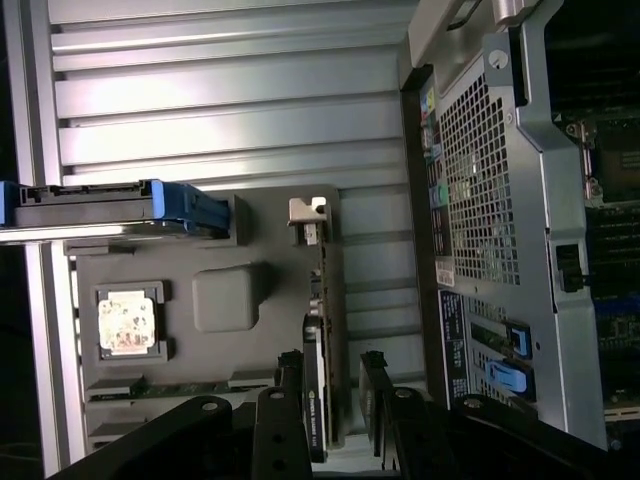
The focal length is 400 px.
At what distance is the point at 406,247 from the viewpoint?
1.076 feet

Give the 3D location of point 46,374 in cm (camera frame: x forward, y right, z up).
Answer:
(32.4, -22.7, -10.8)

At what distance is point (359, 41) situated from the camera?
32.8 cm

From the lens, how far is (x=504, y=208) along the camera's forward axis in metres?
0.198

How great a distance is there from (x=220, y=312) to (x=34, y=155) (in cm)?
26.3

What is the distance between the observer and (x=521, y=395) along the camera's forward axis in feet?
0.628

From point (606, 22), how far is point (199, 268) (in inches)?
14.20

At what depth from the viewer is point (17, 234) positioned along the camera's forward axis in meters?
0.173

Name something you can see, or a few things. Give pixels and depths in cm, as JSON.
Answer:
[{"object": "gpu", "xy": [318, 329], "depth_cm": 25.1}, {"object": "silver bracket", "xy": [308, 215], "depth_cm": 20.4}, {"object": "cpu", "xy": [127, 323], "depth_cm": 30.3}]

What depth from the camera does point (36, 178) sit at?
32.6 centimetres

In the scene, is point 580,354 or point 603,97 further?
point 603,97

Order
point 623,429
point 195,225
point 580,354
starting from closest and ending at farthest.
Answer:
point 580,354 < point 195,225 < point 623,429

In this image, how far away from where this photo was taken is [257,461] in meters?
0.075

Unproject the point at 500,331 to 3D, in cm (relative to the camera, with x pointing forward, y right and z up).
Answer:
(25.4, 11.8, -5.6)

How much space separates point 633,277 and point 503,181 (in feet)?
0.684

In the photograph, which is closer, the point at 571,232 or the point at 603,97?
the point at 571,232

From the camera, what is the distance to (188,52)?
32.8 cm

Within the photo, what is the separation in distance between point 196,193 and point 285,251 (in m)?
0.127
